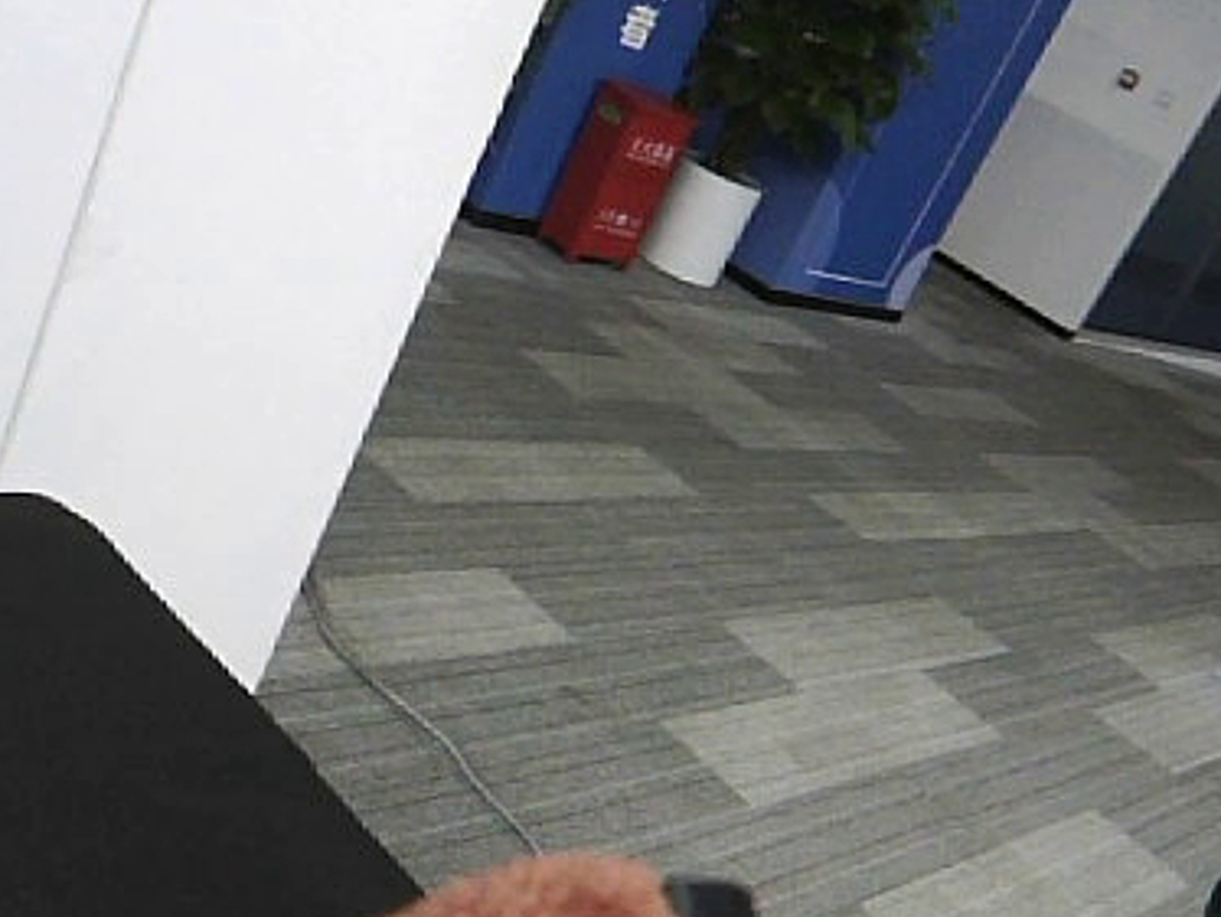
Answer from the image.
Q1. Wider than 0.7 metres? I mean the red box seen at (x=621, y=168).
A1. No

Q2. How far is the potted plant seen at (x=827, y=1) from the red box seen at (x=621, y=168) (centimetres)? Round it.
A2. Around 87 centimetres

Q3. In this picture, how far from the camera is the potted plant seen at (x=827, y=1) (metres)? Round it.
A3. Around 5.29 metres

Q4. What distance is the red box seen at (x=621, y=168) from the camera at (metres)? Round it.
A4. Around 5.27 metres

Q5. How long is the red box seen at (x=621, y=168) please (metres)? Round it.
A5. Around 0.58 metres

